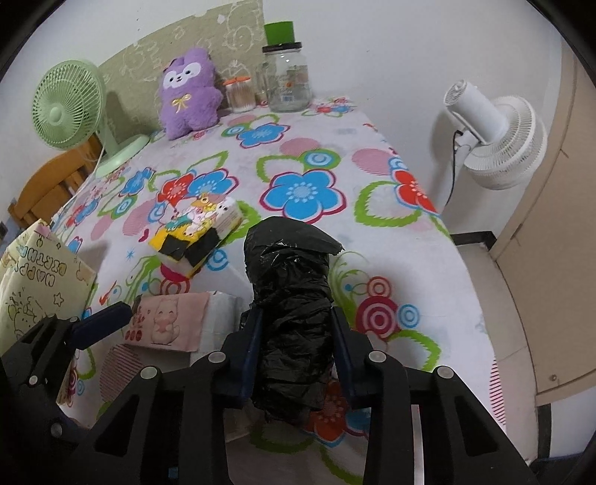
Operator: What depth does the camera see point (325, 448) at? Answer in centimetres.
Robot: 9.2
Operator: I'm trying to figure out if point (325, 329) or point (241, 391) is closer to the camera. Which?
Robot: point (241, 391)
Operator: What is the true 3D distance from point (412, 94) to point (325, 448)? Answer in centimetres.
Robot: 70.3
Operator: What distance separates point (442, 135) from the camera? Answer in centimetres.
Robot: 52.9
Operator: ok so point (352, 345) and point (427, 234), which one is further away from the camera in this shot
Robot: point (427, 234)
